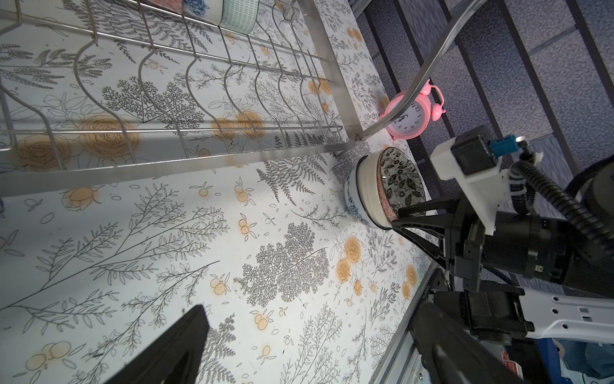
Depth of pixel (65,285) from the viewer (millimetres)? Just the number.
153
What's the distance to pixel (83,115) from the camera position (millimetres)? Just the number.
185
Find the distance between pixel (388,268) and the camera. [millimetres] Just the number.
403
Assess if pixel (201,63) is at a larger distance from the camera than pixel (315,166).
Nope.
Depth of pixel (151,14) from the viewer (millimetres)? Just the number.
247
Estimate the distance that separates pixel (65,285) and pixel (199,73). [millimetres] Just the number.
231
